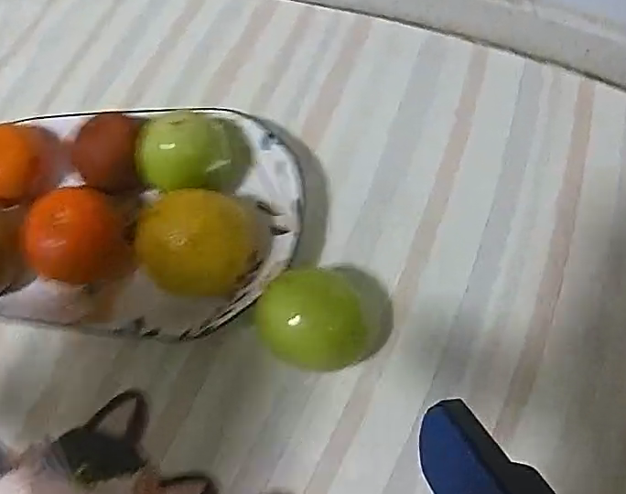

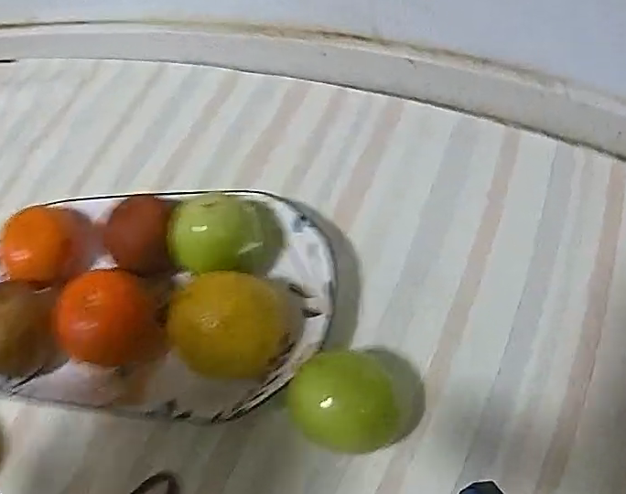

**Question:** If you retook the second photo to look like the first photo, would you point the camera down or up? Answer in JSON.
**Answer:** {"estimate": "down"}

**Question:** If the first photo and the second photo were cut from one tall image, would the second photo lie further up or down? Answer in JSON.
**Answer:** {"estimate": "up"}

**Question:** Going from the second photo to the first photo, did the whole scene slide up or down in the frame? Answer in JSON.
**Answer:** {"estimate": "up"}

